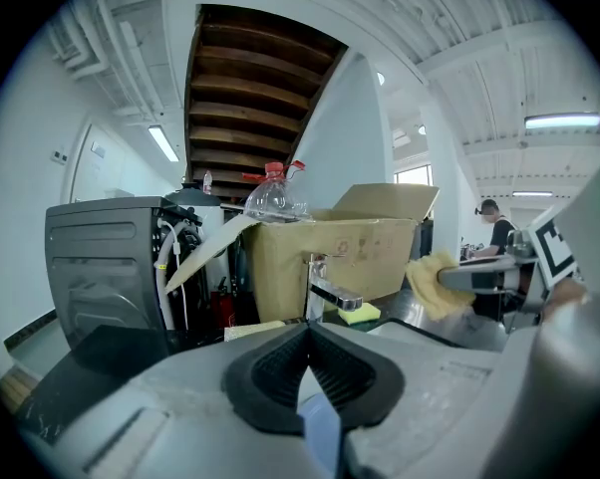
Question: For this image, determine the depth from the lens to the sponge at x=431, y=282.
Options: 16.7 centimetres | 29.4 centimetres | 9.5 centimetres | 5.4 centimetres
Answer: 16.7 centimetres

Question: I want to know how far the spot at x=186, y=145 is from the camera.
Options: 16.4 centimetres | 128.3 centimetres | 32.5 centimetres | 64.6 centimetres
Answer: 128.3 centimetres

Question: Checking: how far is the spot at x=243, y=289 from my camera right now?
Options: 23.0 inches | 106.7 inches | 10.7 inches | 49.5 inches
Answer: 49.5 inches

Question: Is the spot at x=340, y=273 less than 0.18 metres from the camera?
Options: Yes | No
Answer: No

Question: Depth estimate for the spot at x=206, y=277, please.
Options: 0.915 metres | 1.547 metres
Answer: 0.915 metres

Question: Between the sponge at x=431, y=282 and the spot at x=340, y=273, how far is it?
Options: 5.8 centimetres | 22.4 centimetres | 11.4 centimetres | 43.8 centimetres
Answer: 22.4 centimetres

